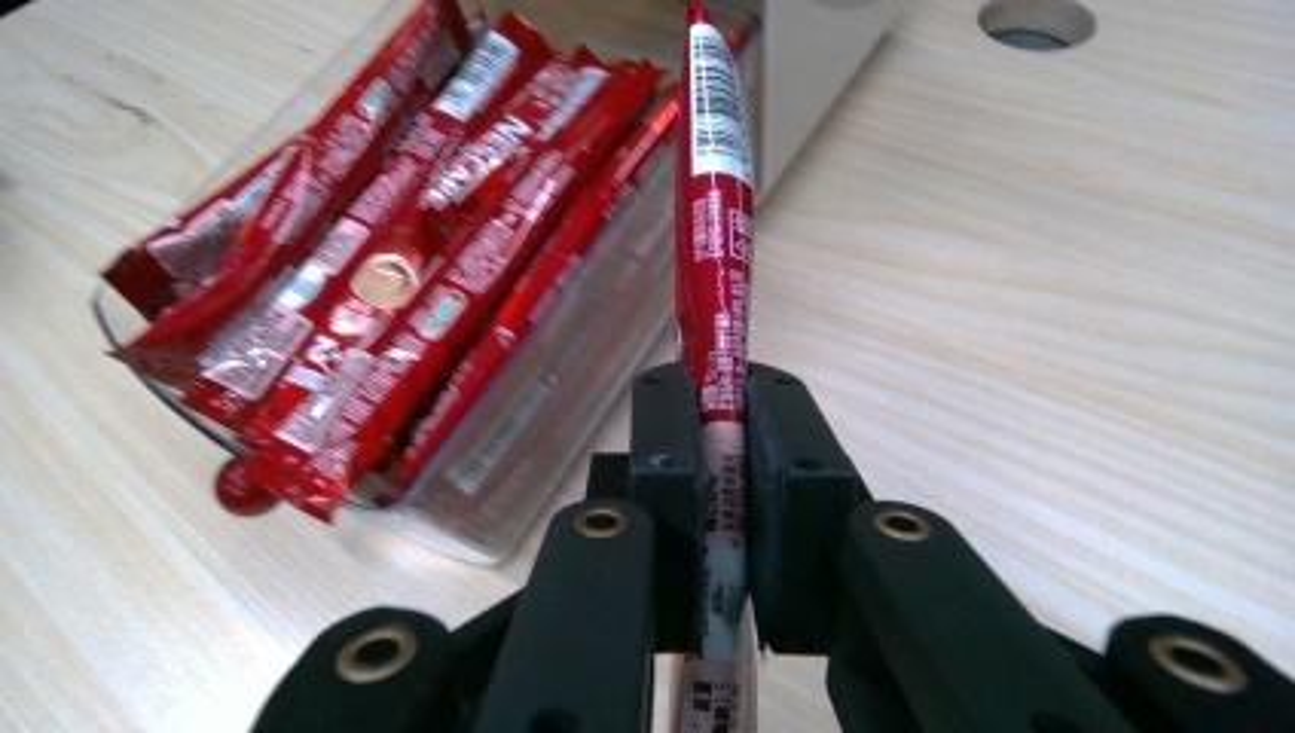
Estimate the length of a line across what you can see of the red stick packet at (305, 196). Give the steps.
Physical span ≈ 1.8 cm
Edges: (281, 176), (330, 217)
Span in pixels = √((330 - 281)² + (217 - 176)²) = 64 px
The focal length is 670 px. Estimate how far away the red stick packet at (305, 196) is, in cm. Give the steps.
Depth = focal length · physical span / span in pixels = 670 · 1.8 / 64 = 18.8 cm
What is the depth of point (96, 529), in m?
0.207
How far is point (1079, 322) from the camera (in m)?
0.211
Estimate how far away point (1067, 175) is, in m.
0.248
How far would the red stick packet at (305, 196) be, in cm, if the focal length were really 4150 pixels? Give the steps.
Depth = focal length · physical span / span in pixels = 4150 · 1.8 / 64 = 116.7 cm
